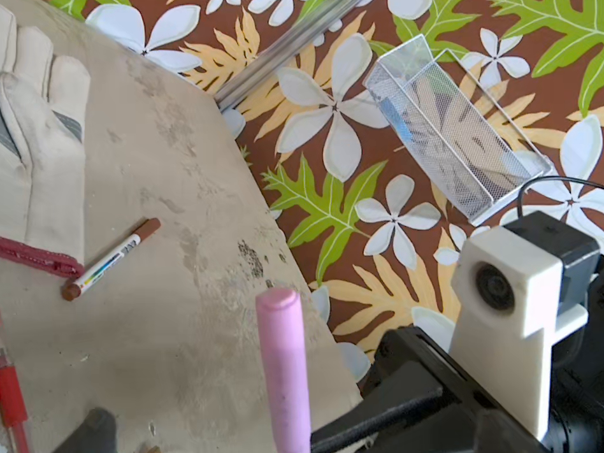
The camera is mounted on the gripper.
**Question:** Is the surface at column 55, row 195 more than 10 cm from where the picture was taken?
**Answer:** yes

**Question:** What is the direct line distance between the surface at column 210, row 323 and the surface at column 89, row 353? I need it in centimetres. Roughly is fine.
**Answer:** 15 cm

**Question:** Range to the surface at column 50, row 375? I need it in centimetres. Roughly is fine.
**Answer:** 27 cm

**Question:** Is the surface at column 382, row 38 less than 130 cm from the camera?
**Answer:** yes

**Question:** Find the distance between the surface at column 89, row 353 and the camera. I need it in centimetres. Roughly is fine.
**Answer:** 30 cm

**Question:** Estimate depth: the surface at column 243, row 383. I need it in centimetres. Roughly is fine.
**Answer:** 44 cm

